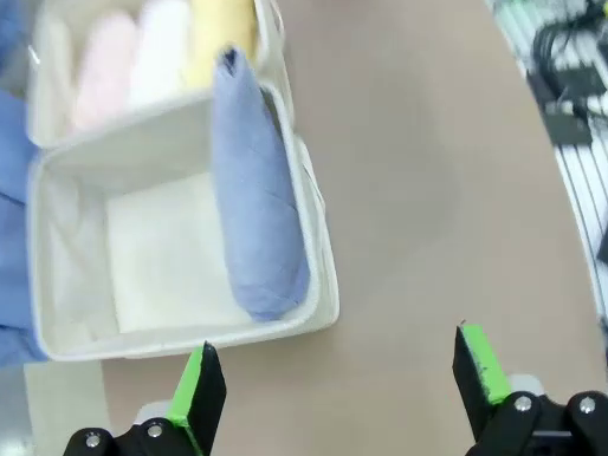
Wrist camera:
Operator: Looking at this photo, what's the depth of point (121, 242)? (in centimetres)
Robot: roughly 50 cm
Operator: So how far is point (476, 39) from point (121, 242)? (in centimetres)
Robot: roughly 53 cm
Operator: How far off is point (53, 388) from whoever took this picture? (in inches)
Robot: roughly 54 in
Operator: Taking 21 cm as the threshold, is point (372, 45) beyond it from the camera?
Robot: yes
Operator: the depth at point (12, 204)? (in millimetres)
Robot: roughly 483 mm
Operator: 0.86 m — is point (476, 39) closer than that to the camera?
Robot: yes
